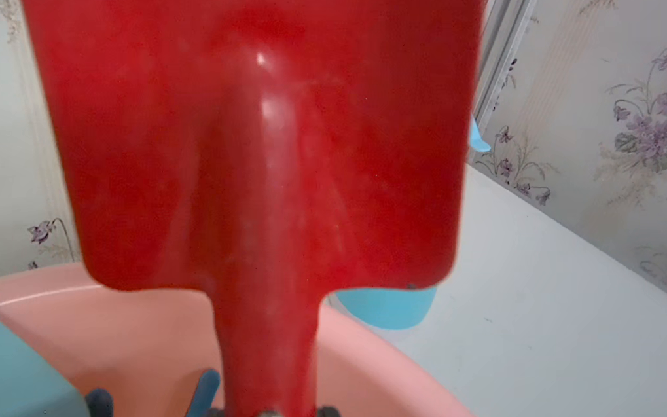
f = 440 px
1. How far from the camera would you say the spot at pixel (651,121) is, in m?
0.559
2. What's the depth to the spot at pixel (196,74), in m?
0.060
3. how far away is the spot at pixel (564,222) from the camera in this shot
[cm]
66.0
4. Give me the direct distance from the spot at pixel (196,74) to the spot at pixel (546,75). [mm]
651
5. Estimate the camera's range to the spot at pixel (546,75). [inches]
24.4
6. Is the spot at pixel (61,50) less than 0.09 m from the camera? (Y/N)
Y
